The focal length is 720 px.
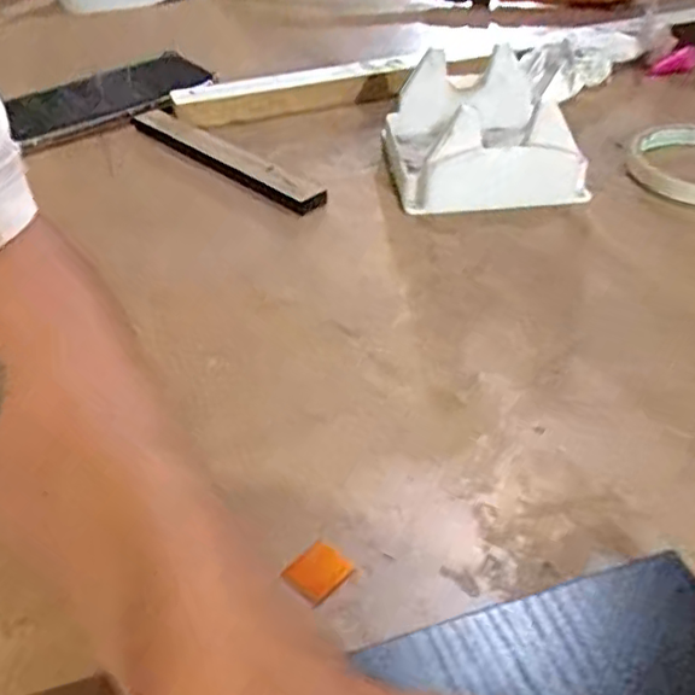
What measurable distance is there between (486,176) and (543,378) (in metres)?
0.156

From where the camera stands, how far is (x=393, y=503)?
25.7 cm

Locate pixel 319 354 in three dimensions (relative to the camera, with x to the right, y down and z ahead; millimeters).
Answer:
(-13, 3, 321)

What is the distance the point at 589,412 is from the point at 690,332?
0.232 feet

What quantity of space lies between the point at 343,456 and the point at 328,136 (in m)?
0.291

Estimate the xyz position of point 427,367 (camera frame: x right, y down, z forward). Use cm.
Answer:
(3.5, 0.9, 31.3)

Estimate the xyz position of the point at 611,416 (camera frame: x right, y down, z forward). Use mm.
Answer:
(105, 28, 288)

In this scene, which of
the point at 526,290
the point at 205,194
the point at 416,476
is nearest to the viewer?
the point at 416,476

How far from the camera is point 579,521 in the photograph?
25.1 cm

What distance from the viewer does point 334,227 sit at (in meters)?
0.409

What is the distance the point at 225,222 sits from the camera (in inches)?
16.20

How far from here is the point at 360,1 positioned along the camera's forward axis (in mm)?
728

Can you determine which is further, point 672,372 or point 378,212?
point 378,212

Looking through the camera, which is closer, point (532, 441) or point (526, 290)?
point (532, 441)

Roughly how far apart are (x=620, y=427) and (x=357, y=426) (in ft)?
0.338

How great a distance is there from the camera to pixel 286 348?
0.325 meters

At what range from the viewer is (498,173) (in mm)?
408

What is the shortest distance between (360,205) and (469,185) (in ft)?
0.218

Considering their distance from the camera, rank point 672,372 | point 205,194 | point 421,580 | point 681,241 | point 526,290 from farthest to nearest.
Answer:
point 205,194 > point 681,241 > point 526,290 > point 672,372 > point 421,580

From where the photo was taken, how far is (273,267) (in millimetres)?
380

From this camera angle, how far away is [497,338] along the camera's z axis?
1.065 ft

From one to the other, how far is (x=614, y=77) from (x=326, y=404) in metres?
0.371
